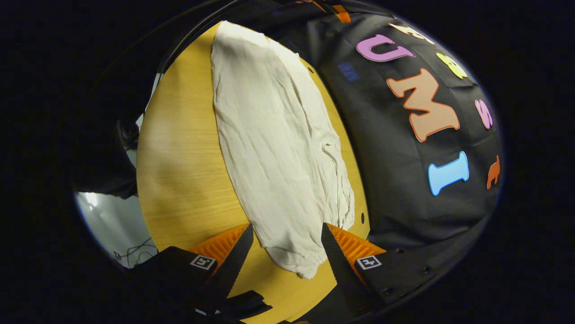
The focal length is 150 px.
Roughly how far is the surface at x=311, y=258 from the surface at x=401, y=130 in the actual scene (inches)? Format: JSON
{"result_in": 28.9}
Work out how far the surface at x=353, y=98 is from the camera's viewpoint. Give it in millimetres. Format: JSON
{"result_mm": 690}
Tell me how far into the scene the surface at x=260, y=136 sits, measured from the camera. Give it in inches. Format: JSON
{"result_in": 8.8}
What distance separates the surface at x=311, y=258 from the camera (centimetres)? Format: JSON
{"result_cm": 20.6}
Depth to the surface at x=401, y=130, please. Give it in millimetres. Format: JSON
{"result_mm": 542}
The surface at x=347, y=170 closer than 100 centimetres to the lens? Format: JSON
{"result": true}
